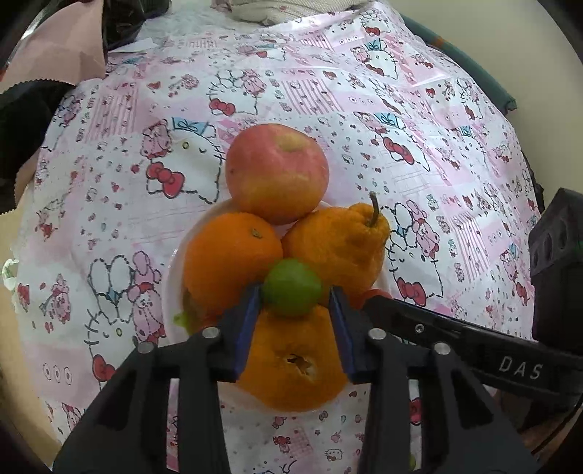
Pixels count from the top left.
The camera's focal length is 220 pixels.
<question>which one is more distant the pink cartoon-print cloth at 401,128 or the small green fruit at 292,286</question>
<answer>The pink cartoon-print cloth.</answer>
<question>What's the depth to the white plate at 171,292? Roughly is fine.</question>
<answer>15 centimeters.</answer>
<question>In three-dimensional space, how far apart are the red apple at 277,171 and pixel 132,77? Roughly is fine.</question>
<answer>39 centimeters.</answer>
